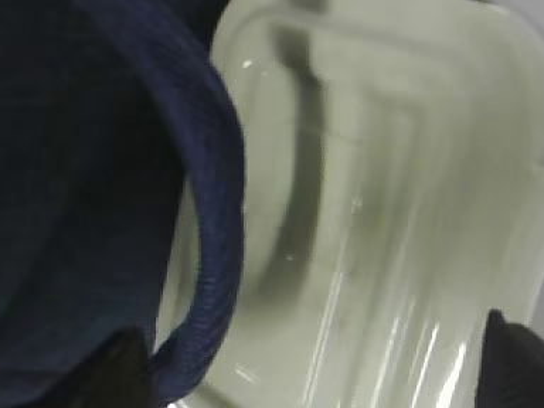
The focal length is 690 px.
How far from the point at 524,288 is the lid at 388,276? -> 31 millimeters
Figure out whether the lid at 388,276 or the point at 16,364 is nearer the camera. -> the lid at 388,276
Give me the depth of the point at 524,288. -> 157 millimeters
